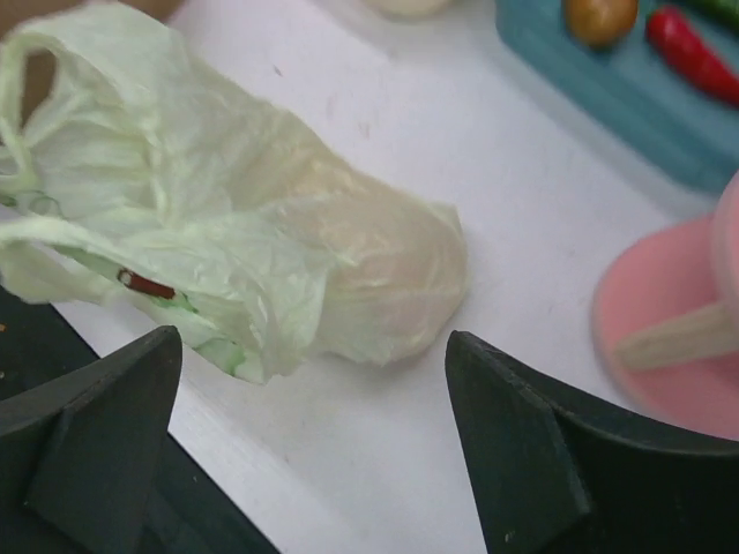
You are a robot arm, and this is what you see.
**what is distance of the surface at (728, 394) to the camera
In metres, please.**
The depth of the surface at (728, 394) is 0.421 metres.

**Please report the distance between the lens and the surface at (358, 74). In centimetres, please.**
The z-distance from the camera to the surface at (358, 74) is 55.0 centimetres.

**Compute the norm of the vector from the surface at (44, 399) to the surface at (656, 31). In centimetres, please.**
Straight-line distance, the surface at (44, 399) to the surface at (656, 31): 62.9 centimetres.

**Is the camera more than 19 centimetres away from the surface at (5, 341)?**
yes

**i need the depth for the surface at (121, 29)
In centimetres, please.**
Seen from the camera, the surface at (121, 29) lies at a depth of 31.0 centimetres.

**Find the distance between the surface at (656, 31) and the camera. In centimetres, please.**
Looking through the camera, the surface at (656, 31) is about 53.2 centimetres away.

